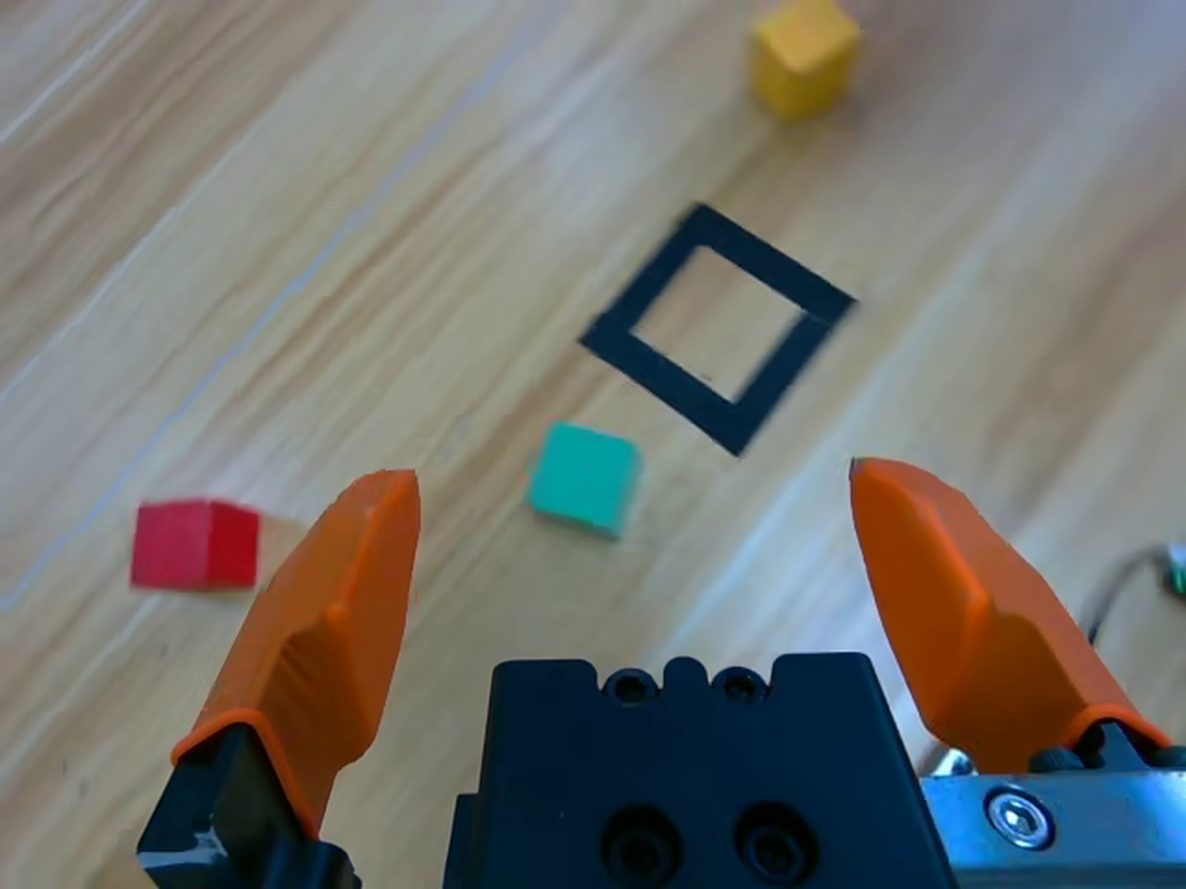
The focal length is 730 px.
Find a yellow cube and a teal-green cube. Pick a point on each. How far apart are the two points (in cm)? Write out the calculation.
Yellow cube: pixel (805, 45), depth ≈ 36.0 cm
Teal-green cube: pixel (586, 467), depth ≈ 31.8 cm
Gap across the image ≈ 23.6 cm
Depth gap = 36.0 - 31.8 = 4.2 cm
Distance = √(gap across the image² + depth gap²) = √(23.6² + 4.2²) = 24.0 cm
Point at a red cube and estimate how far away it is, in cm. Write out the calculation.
Pixel: (195, 545)
Edge pixels: (195, 500), (195, 588)
Span in pixels = 588 - 500 = 88 px
Physical span ≈ 4.0 cm
Distance = focal length · physical span / span in pixels = 730 · 4.0 / 88 = 33.2 cm
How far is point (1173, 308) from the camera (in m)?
0.341
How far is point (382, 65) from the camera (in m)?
0.445
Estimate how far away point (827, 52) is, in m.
0.358
